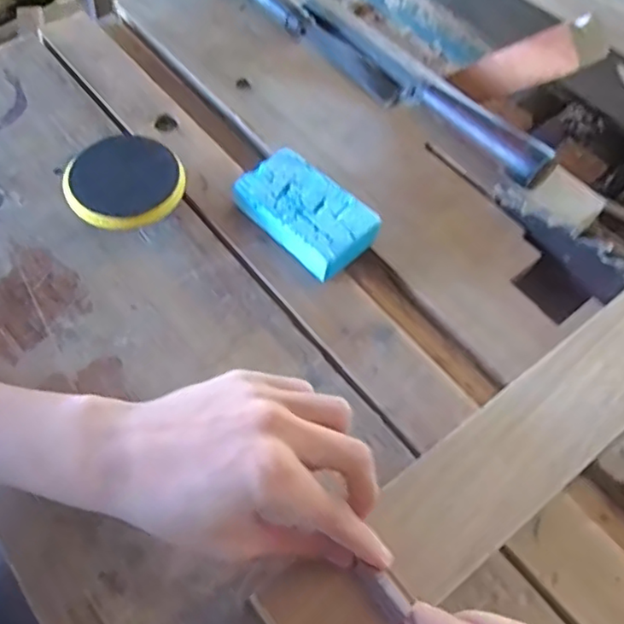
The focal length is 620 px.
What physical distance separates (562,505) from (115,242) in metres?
0.34

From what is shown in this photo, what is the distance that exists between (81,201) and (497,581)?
35.6 cm

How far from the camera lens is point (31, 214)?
450 mm

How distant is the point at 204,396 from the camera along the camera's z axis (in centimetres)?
31.7

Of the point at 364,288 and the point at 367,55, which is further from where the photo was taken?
the point at 367,55

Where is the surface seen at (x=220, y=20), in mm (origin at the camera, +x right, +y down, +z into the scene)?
(-91, -290, 586)

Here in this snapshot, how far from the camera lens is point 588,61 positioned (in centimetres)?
55.4

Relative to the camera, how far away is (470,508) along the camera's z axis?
1.212 ft

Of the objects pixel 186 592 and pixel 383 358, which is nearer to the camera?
pixel 186 592

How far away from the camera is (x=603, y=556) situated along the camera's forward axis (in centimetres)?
40.0

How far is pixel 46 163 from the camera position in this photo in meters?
0.47

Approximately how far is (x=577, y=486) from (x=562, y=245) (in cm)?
17.5

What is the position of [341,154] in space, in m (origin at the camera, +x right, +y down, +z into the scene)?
(0.023, -0.140, 0.544)

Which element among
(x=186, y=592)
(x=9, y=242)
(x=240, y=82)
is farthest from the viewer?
(x=240, y=82)

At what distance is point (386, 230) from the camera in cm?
51.1

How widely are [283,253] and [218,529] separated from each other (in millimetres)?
230

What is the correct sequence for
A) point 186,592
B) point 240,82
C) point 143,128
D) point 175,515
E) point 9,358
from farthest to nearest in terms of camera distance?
1. point 240,82
2. point 143,128
3. point 9,358
4. point 186,592
5. point 175,515

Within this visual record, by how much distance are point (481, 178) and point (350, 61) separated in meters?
0.17

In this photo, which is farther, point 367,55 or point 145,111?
point 367,55

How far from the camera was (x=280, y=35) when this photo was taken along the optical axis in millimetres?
587

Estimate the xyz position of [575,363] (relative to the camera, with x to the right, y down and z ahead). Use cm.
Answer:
(16.3, 3.1, 42.7)

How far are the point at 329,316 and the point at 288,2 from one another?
339 millimetres

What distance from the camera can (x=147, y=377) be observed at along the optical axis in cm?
40.4
